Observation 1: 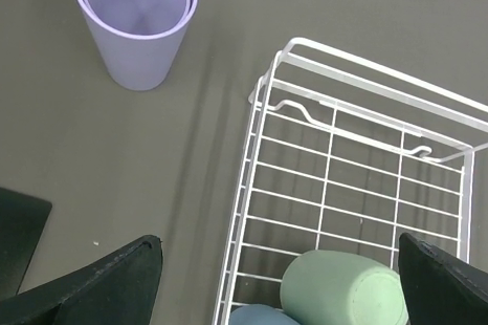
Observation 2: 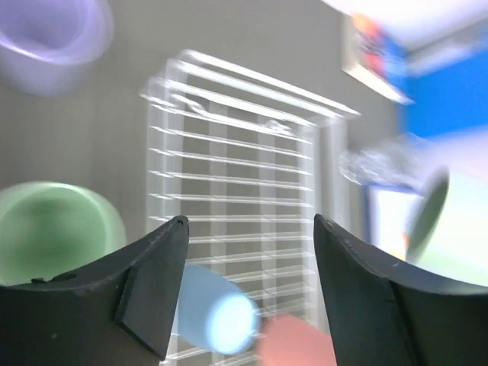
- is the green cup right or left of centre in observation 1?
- Right.
